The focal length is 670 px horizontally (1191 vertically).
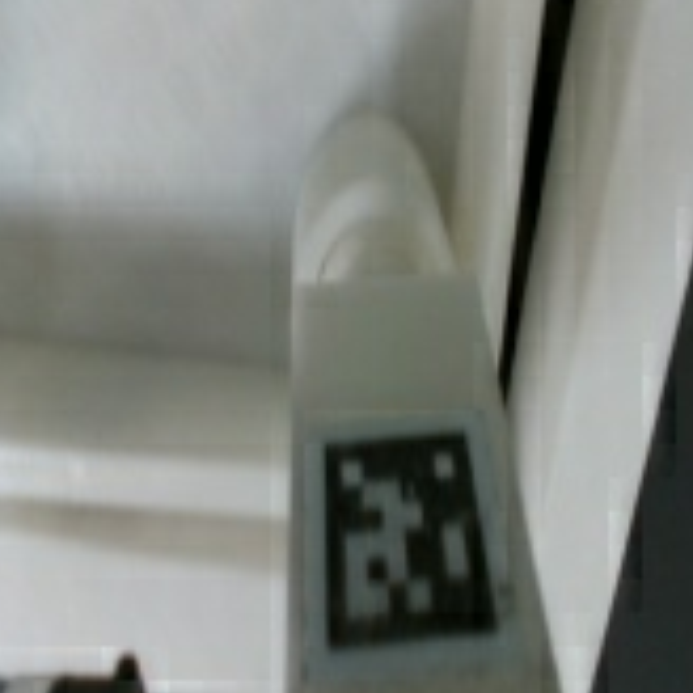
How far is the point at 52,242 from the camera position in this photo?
0.488 feet

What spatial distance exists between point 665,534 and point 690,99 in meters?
0.08

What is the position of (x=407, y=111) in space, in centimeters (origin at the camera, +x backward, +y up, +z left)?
(-14.5, 2.9, -1.3)

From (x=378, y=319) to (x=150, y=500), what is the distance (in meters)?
0.06

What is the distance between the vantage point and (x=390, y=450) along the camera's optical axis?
0.295 ft

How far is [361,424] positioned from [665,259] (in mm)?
72

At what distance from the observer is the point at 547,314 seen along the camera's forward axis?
0.14 metres

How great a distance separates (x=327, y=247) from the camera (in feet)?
0.41

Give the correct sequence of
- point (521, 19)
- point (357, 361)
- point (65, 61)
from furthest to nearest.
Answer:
point (65, 61)
point (521, 19)
point (357, 361)

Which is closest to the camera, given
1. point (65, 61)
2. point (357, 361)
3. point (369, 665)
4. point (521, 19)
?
point (369, 665)

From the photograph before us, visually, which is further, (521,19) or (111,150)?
(111,150)

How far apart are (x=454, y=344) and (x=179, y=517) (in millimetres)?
66

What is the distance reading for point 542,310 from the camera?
14.1cm

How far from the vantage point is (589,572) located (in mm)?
147

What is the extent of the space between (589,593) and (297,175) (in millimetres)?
84

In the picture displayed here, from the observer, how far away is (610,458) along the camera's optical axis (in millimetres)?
139

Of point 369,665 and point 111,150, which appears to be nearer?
point 369,665

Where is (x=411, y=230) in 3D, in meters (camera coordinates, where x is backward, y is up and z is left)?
(-0.123, 0.012, -0.012)

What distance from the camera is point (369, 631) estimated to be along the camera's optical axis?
77 millimetres

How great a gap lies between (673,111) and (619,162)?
0.035ft

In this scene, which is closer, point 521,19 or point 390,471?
point 390,471

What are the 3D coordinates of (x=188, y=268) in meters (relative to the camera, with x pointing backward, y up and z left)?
(-0.151, 0.010, 0.035)

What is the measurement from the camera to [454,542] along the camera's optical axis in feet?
0.27
